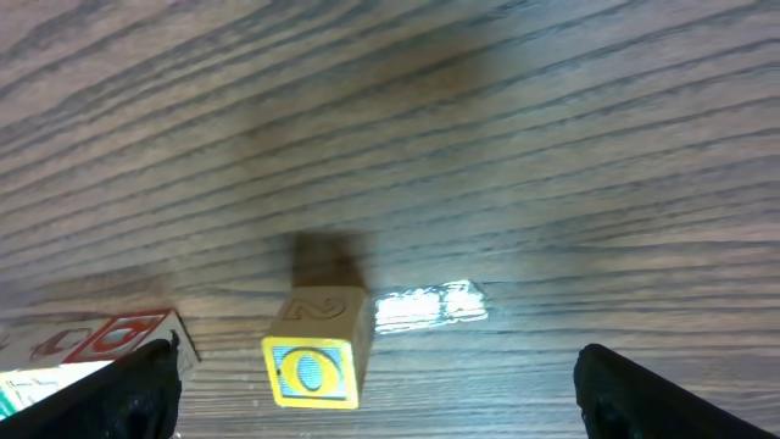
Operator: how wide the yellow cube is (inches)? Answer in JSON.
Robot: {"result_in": 1.4}
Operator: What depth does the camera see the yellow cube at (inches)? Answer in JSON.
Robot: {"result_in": 4.9}
